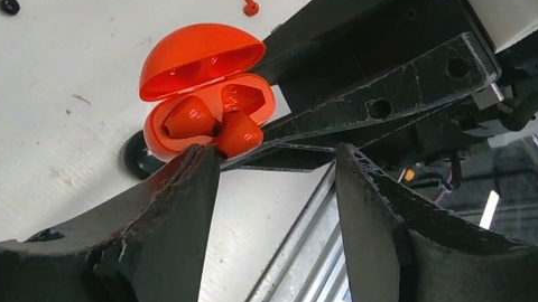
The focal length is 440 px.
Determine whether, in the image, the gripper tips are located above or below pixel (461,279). above
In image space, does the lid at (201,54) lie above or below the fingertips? above
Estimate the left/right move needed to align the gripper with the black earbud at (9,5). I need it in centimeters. 22.7 cm to the left
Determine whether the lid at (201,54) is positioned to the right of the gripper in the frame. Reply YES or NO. NO
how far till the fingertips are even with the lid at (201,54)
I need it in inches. about 0.8 in
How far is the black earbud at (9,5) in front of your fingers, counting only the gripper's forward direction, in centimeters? about 21.3 cm
